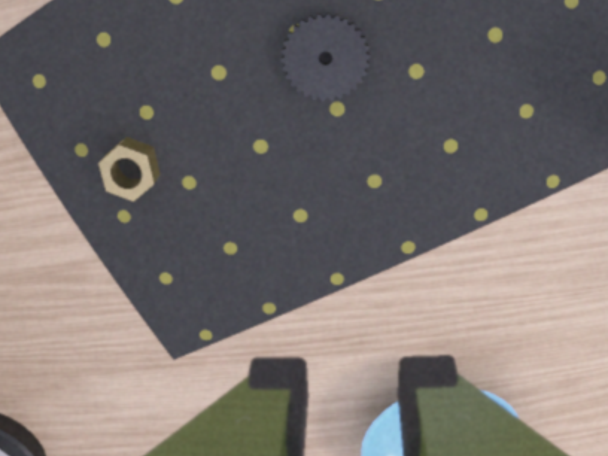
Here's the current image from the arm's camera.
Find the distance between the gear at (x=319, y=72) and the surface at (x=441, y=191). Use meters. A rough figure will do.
0.11m
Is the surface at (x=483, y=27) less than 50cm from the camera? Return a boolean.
True
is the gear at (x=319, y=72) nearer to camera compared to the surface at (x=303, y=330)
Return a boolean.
True
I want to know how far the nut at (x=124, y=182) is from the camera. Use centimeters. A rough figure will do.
40cm
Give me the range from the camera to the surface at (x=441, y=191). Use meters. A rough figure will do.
0.40m
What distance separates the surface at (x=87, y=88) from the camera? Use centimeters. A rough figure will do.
38cm
